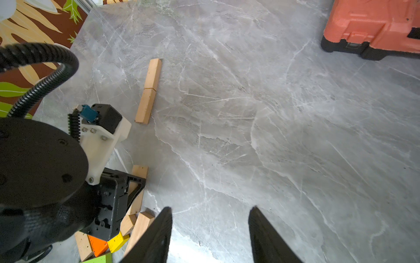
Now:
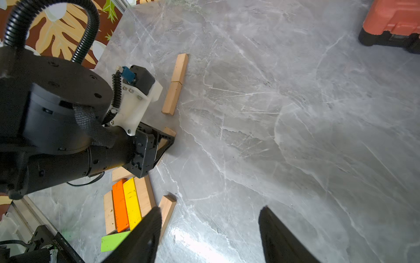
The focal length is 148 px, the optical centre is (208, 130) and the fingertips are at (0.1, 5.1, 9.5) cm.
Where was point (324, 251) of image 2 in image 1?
[302, 251]
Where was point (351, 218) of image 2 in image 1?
[323, 215]
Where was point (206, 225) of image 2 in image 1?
[188, 239]
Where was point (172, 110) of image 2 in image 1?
[146, 119]
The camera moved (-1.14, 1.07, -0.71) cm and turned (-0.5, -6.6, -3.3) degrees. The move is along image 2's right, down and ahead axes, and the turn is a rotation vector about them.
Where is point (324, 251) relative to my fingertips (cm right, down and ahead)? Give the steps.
Same point in image 1: (302, 251)
Lens distortion: small
Corrected for the turn = (302, 251) rotated by (0.5, 6.6, 3.3) degrees = (319, 265)
Shift in y = 265 - 251 = 14 px
Pixels from centre = 265 - 130 = 135 px
Depth = (focal length × move down - pixels from centre × move ahead) / shift = (148 × 1.07 - 135 × (-0.71)) / 14 = (158.36 - (-95.85)) / 14 = 254.21 / 14 = 18.2 cm
Right of the camera ≈ 14.3 cm
Down from the camera ≈ 14.0 cm
Offset = (right, down, depth) - fingertips = (14.3, 14.0, 18.2) - (0.1, 5.1, 9.5) = (14.2, 8.9, 8.7) cm
Would closing now pinch that exact spot? no
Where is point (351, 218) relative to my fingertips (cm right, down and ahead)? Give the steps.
Same point in image 1: (323, 215)
Lens distortion: small
Corrected for the turn = (323, 215) rotated by (0.5, 6.6, 3.3) degrees = (347, 230)
Shift in y = 230 - 218 = 12 px
Pixels from centre = 230 - 130 = 100 px
Depth = (focal length × move down - pixels from centre × move ahead) / shift = (148 × 1.07 - 100 × (-0.71)) / 12 = (158.36 - (-71)) / 12 = 229.36 / 12 = 19.1 cm
Right of the camera ≈ 18.5 cm
Down from the camera ≈ 10.6 cm
Offset = (right, down, depth) - fingertips = (18.5, 10.6, 19.1) - (0.1, 5.1, 9.5) = (18.4, 5.5, 9.6) cm
Would closing now pinch that exact spot? no
